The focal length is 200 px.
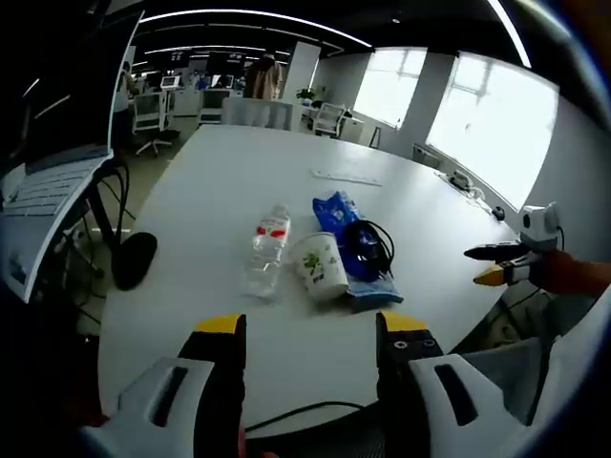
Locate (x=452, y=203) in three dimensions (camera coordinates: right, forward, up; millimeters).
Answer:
(745, 878, 125)

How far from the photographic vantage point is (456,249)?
50.3 cm

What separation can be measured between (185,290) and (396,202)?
0.63 metres

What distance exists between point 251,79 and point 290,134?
1.95 meters

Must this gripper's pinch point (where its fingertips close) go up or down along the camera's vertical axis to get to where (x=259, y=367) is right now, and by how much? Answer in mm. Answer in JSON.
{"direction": "down", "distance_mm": 105}

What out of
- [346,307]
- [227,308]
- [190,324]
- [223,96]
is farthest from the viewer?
[223,96]

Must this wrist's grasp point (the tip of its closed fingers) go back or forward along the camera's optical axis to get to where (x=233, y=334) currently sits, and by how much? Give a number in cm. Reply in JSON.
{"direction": "back", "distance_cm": 4.4}

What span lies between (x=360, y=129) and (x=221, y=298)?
379.3 cm

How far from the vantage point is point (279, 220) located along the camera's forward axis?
303 millimetres

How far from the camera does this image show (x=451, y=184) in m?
1.33

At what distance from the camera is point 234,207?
0.39m

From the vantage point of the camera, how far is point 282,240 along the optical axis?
0.27 meters

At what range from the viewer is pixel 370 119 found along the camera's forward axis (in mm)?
3610

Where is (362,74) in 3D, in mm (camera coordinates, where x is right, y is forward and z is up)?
(1210, 3698, 3642)

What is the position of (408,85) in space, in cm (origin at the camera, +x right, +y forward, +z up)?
(175.7, 268.6, 258.5)

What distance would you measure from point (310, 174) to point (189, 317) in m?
0.53

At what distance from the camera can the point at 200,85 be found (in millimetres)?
3328

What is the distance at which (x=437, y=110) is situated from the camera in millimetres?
2208

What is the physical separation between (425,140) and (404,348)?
3286 millimetres

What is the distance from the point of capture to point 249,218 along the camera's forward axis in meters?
0.38

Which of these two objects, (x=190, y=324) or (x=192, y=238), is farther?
(x=192, y=238)

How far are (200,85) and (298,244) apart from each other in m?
5.24

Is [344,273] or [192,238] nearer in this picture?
[344,273]

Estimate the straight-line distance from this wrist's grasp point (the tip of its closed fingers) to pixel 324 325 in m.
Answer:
0.14

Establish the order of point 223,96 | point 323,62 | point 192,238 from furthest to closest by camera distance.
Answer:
1. point 323,62
2. point 223,96
3. point 192,238

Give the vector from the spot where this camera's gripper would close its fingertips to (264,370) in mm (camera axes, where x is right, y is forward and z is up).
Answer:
(-49, 53, -108)

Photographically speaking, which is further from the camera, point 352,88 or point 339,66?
point 339,66
